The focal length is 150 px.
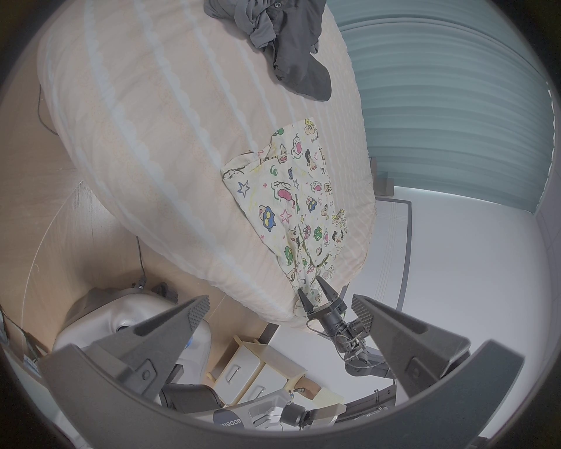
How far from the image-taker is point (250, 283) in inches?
11.72

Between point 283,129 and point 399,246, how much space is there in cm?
134.8

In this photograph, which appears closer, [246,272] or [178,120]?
[178,120]

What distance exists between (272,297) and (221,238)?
0.726 feet

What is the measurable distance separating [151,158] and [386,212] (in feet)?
5.677

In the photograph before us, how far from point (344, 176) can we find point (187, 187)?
653mm

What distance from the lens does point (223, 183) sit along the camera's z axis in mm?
208

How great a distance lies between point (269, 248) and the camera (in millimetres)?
303

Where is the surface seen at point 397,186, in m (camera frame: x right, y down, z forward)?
(1.416, -0.456, 1.512)

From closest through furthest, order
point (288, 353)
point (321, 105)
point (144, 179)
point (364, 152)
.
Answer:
point (144, 179) < point (321, 105) < point (288, 353) < point (364, 152)

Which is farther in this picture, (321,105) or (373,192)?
(373,192)

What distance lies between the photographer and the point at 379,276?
100.1 cm

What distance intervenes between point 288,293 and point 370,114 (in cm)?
172.3

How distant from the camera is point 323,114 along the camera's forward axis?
0.422 m

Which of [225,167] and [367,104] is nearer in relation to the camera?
[225,167]

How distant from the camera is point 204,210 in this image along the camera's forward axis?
194mm

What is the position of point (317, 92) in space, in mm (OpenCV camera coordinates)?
(104, -368, 332)

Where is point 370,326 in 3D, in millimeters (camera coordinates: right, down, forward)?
(54, 61, 71)

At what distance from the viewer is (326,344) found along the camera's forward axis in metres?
0.850

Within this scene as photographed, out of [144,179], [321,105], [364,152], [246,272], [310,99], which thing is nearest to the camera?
[144,179]

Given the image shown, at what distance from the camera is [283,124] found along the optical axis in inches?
11.30

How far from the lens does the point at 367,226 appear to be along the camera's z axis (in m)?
0.913

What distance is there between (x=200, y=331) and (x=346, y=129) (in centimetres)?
103.3
